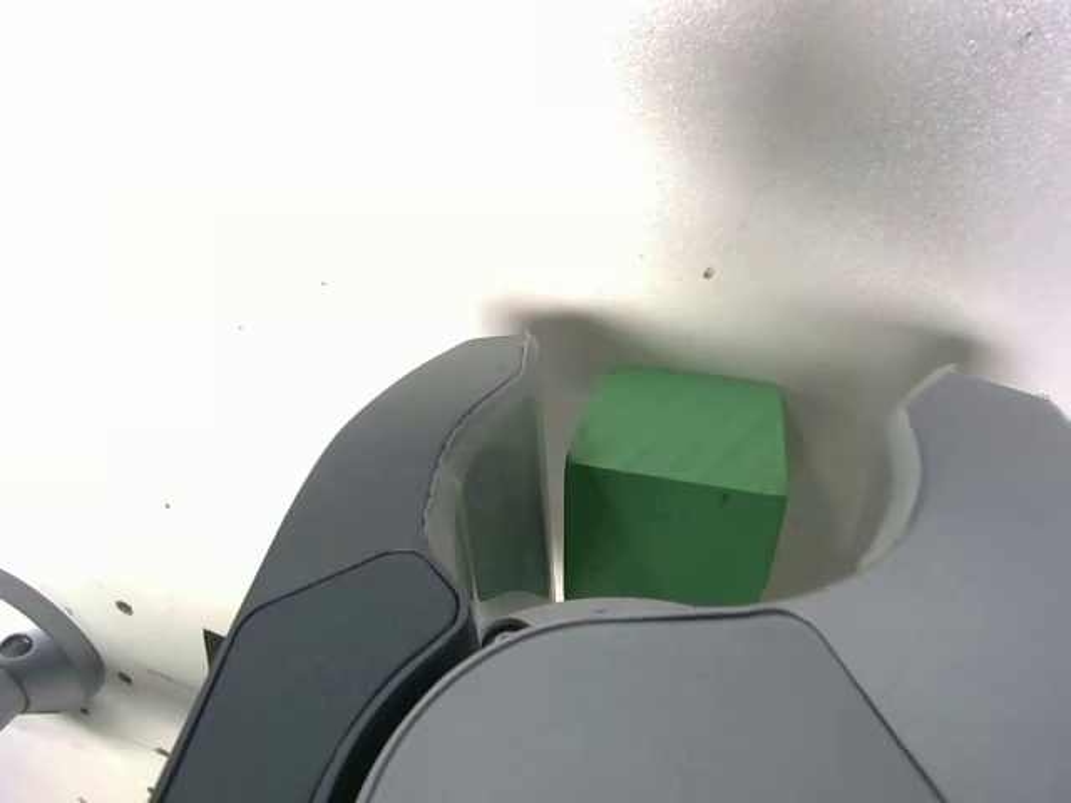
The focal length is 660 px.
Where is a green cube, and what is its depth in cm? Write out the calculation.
Pixel: (680, 484)
Opposite edges: (566, 481), (785, 492)
Apparent size = sqrt((785 - 566)^2 + (492 - 481)^2) = 219 px
Physical size ≈ 3.9 cm
Distance from the camera = focal length * physical size / apparent size = 660 * 3.9 / 219 = 11.8 cm
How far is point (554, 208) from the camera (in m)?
0.137
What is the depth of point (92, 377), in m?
0.209
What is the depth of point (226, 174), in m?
0.156
